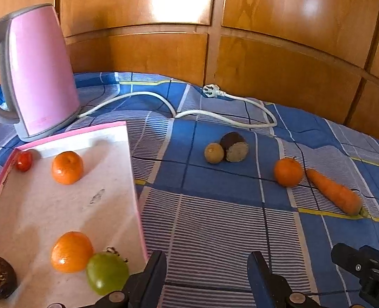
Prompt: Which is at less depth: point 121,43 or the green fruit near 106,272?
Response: The green fruit near 106,272, by the look of it.

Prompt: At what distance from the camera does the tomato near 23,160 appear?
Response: About 9.6 inches.

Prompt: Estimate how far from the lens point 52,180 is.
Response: I'd estimate 9.3 inches.

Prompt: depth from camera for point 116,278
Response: I'd estimate 5.0 inches.

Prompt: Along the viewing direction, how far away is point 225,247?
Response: Looks like 7.1 inches.

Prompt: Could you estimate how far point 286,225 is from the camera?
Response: Around 8.1 inches.

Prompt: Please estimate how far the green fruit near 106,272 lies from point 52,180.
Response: roughly 6.6 inches

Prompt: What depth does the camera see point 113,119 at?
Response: 13.4 inches from the camera.

